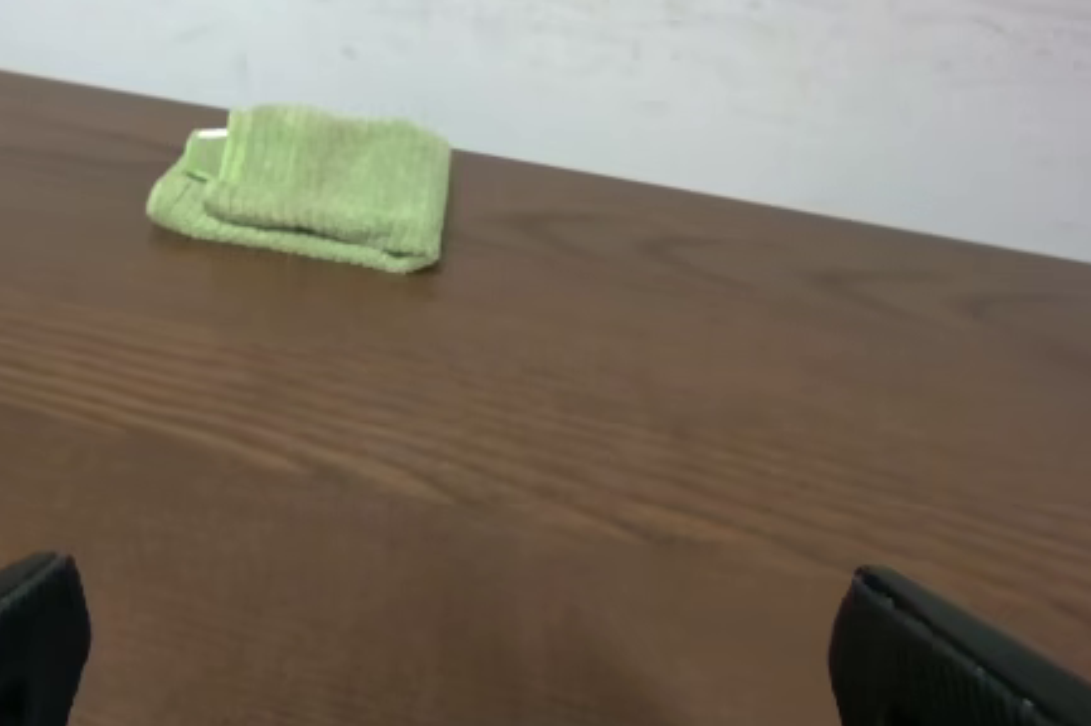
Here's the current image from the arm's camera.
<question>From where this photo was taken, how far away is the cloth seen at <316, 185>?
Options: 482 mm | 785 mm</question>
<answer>482 mm</answer>
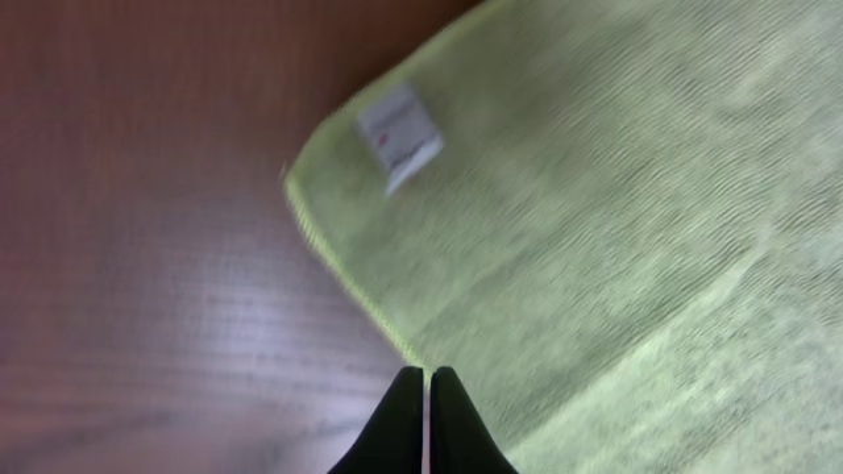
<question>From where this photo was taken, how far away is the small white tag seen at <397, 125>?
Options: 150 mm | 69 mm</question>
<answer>150 mm</answer>
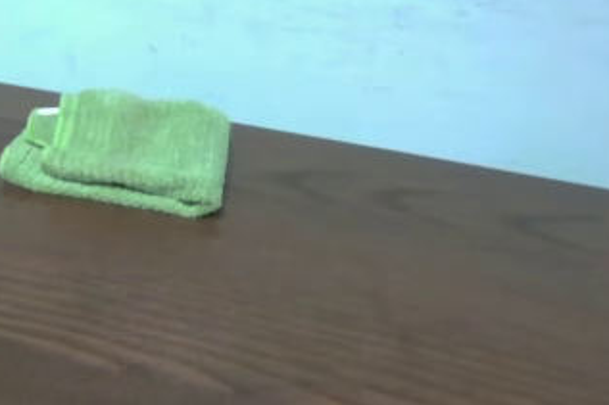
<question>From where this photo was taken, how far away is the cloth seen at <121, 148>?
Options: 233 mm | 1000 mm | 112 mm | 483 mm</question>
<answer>483 mm</answer>
